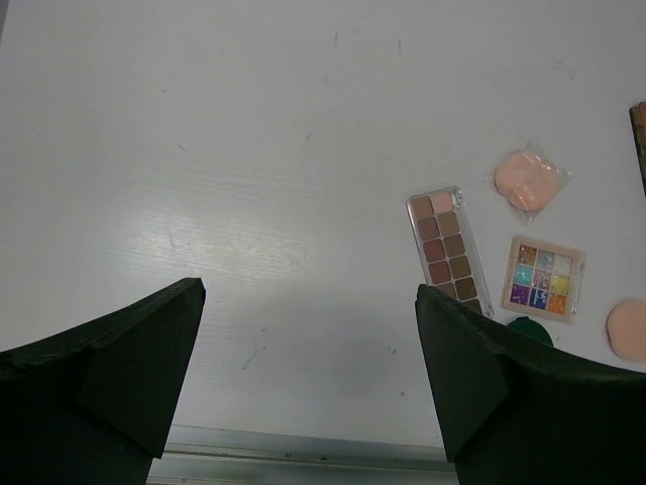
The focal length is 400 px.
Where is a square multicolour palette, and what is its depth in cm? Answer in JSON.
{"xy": [543, 270], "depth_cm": 38.2}
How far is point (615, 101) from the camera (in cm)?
40.7
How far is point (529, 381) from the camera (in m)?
0.07
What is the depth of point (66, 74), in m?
0.36
